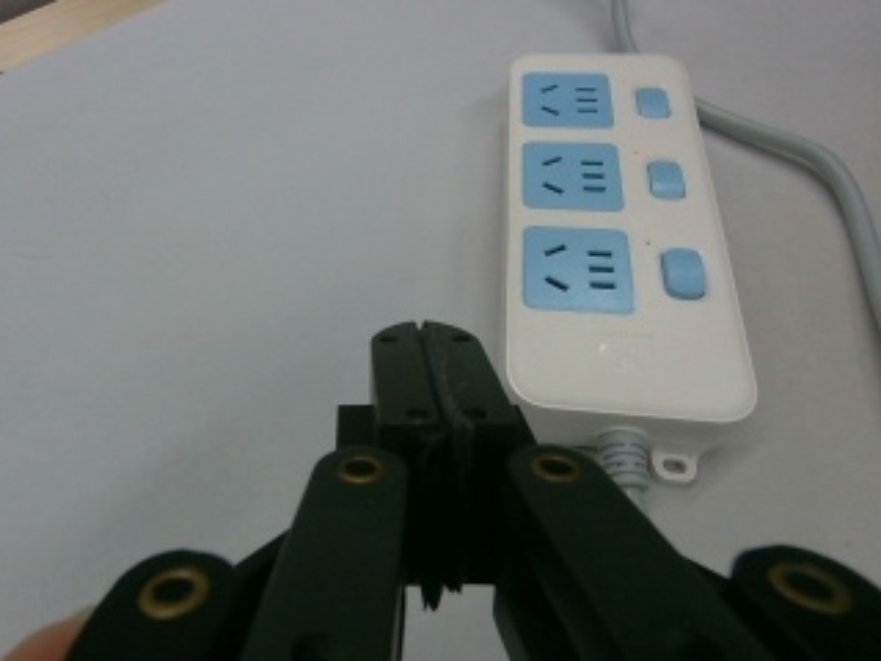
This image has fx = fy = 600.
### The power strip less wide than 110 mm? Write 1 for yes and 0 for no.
1

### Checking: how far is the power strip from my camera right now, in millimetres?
About 185 mm.

